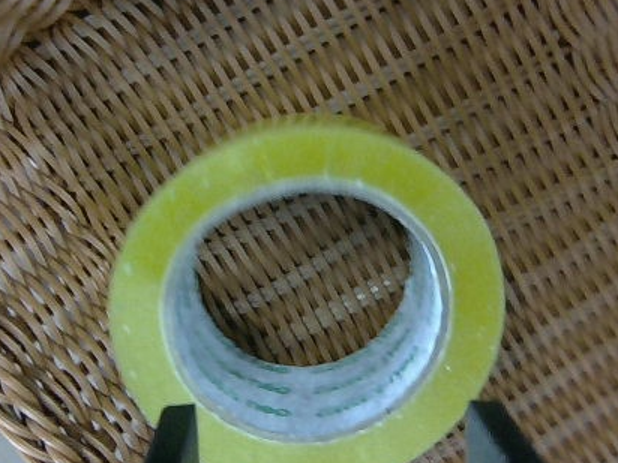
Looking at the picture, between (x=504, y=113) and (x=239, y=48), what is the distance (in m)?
0.09

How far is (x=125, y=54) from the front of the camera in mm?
232

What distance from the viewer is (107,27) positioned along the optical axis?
0.23 metres

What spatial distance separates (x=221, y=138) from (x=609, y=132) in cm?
13.5

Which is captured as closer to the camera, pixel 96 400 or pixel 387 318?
pixel 96 400

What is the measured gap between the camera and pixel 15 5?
211 mm

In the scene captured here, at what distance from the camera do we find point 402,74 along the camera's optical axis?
236 mm

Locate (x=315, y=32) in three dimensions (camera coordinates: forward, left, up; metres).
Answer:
(0.232, -0.002, 0.068)

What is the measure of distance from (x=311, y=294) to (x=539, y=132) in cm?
9.9

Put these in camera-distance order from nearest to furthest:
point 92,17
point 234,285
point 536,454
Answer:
1. point 536,454
2. point 92,17
3. point 234,285

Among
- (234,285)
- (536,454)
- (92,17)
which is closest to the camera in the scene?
(536,454)

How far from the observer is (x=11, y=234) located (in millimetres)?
227

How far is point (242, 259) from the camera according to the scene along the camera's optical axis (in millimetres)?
251

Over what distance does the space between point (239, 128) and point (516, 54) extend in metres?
0.10

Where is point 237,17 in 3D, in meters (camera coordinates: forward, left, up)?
(0.230, 0.024, 0.072)

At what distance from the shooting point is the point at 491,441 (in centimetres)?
13.7

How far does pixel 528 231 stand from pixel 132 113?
146 millimetres

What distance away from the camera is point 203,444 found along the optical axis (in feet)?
0.76

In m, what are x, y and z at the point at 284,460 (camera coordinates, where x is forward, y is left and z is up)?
(0.235, 0.008, -0.076)

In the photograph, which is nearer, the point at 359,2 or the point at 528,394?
the point at 359,2

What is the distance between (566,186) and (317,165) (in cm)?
9.7

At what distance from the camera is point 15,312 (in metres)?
0.23
